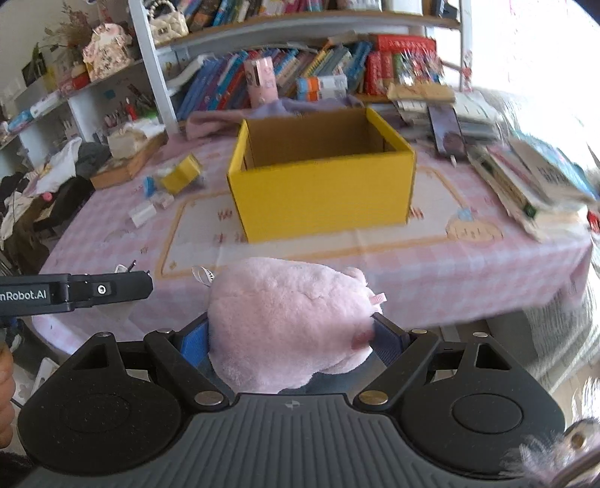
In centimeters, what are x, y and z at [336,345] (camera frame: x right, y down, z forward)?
(2.0, 4.2, 11.6)

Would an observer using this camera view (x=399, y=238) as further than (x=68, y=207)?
No

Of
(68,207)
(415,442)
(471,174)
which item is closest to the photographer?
(415,442)

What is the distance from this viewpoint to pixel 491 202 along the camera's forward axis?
1.344ft

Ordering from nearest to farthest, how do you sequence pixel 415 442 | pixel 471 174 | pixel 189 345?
pixel 415 442 < pixel 189 345 < pixel 471 174

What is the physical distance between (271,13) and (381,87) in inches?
16.63

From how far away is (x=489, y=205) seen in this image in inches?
15.89

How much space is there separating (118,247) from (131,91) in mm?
852

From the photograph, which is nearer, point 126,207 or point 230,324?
point 230,324

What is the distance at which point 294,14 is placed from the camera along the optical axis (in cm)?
56.7

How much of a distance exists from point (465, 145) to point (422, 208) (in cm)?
25.1

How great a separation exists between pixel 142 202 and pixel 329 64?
662mm

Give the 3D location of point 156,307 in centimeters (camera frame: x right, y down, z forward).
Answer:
(-20.4, 8.8, 39.0)

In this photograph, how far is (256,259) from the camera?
137 millimetres

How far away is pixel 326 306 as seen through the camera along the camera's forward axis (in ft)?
0.40

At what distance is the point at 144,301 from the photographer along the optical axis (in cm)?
38.2

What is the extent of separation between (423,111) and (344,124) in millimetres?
251

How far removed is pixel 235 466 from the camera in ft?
0.12

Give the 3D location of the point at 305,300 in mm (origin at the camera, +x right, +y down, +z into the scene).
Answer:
(7, 22, 121)

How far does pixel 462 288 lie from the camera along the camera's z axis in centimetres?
36.6

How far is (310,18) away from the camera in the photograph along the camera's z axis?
622mm

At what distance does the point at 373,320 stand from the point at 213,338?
72 millimetres

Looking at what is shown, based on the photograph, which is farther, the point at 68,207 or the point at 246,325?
the point at 68,207
